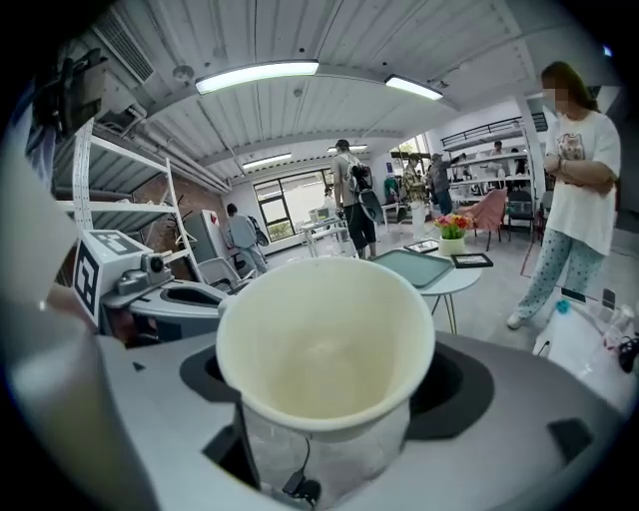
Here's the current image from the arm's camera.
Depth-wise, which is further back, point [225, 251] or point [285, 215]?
point [285, 215]

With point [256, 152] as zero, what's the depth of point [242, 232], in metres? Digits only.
-0.39

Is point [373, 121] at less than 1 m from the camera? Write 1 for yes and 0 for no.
0

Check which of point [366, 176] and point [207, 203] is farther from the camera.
point [207, 203]

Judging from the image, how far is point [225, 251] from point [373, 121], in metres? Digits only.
4.29

